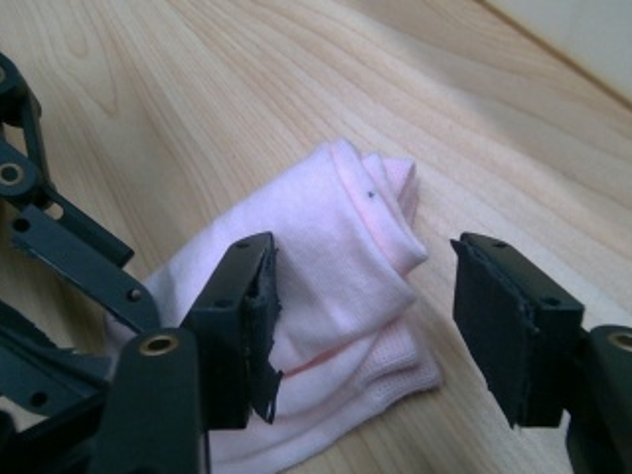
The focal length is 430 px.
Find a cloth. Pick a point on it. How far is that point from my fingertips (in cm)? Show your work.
Where the fingertips would meet: pixel (363, 262), depth: about 11.2 cm
Cloth: pixel (336, 206), depth: about 8.9 cm
Forward = object depth - fingertip depth = 8.9 - 11.2 = -2.3 cm
Right of the fingertips: about -0.7 cm
Down from the fingertips: about -1.3 cm
Straight-line distance = sqrt(forward^2 + right^2 + down^2) = sqrt((-2.3)^2 + (-0.7)^2 + (-1.3)^2) = 2.7 cm
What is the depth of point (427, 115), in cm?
15.4
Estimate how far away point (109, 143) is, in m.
0.170
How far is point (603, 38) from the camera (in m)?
0.136
